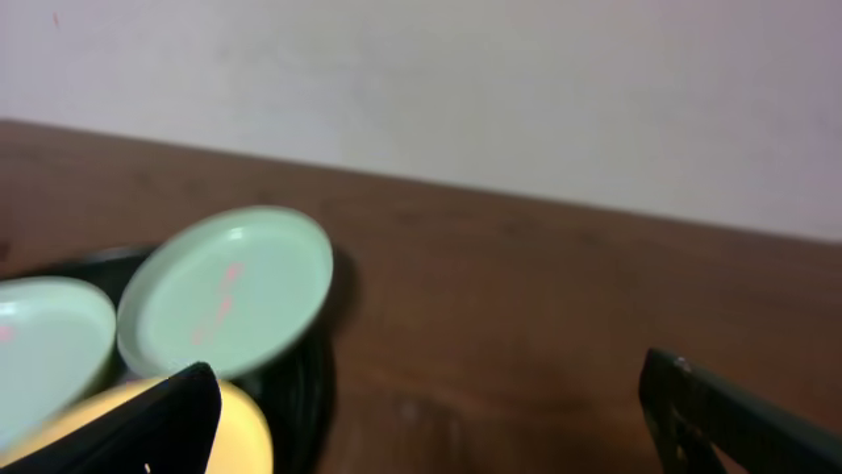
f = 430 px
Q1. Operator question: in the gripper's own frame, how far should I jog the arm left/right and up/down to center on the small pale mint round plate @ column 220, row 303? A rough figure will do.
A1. 176 mm to the left, then 140 mm down

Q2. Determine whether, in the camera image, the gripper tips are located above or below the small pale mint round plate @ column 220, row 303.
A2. below

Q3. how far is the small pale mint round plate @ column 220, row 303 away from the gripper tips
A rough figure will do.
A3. approx. 332 mm

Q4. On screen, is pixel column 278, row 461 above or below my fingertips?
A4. below

